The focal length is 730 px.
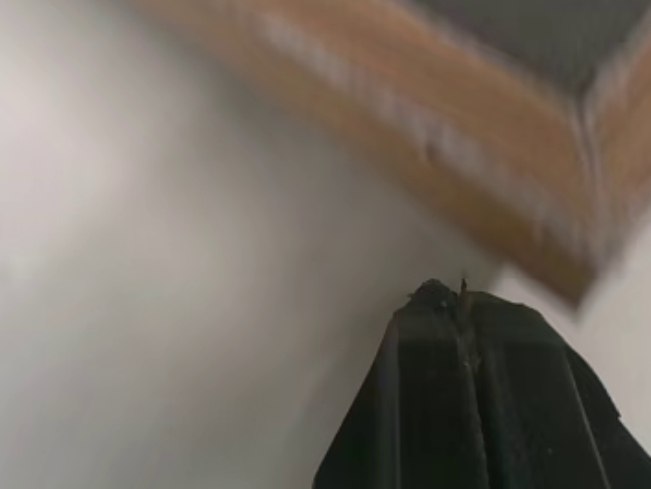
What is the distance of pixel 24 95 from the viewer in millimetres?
110

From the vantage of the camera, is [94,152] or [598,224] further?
[94,152]

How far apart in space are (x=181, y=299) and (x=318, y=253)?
2.0cm

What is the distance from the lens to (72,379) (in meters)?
0.098

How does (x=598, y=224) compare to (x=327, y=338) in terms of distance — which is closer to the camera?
(x=598, y=224)

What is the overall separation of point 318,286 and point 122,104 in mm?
39

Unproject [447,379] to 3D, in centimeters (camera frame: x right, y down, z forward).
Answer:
(1.2, 1.3, 6.9)

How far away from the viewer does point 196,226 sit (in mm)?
105

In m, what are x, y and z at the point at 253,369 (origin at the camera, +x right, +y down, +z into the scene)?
(-0.009, 0.017, 0.099)

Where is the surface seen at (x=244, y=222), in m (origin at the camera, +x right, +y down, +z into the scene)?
(-0.011, -0.003, 0.105)

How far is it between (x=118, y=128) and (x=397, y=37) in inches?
2.05

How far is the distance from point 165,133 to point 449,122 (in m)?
0.052

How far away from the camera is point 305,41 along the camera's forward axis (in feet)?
0.243

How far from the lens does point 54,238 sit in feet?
0.341

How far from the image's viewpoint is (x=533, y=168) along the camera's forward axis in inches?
2.64

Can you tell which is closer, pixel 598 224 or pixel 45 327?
pixel 598 224

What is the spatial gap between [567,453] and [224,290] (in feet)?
0.181

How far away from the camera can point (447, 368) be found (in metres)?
0.070

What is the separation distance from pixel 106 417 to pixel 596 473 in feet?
0.205

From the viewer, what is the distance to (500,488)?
0.060 meters

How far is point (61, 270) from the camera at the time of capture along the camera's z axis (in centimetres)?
10.2
